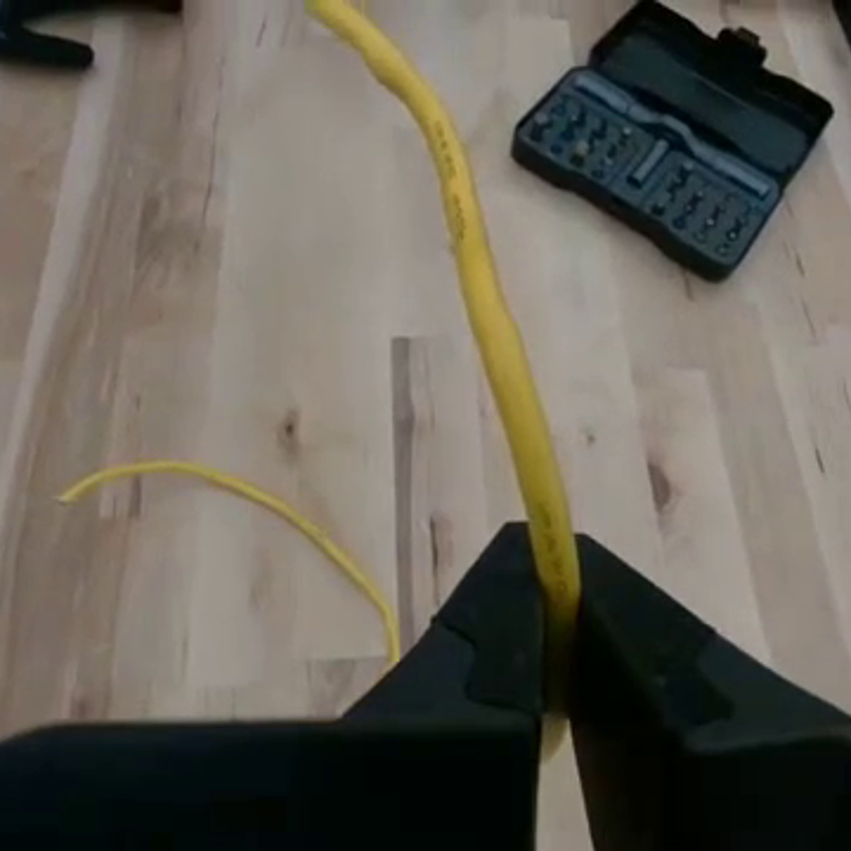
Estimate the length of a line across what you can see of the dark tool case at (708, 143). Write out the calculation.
True size ~ 15.1 cm
Endpoints: (583, 66), (784, 190)
Size in pixels = sqrt((784 - 583)**2 + (190 - 66)**2) = 236 px
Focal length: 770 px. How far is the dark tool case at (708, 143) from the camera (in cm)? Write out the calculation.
Distance from the camera = focal length * true size / size in pixels = 770 * 15.1 / 236 = 49.3 cm
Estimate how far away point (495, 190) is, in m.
0.462
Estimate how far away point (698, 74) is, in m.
0.528
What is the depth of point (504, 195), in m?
0.462
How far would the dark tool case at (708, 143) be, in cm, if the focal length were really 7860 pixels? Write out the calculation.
Distance from the camera = focal length * true size / size in pixels = 7860 * 15.1 / 236 = 502.9 cm
